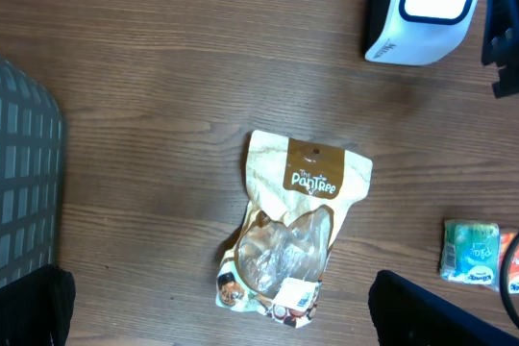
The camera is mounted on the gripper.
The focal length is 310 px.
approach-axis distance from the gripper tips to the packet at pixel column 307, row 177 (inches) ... 9.6
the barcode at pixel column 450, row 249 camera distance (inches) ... 15.0
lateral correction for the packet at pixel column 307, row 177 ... right
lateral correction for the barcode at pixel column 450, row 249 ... right
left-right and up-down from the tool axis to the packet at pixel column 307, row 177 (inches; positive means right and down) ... 4.0, 3.4
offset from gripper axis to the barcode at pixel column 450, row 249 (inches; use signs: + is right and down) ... 11.3, 7.1
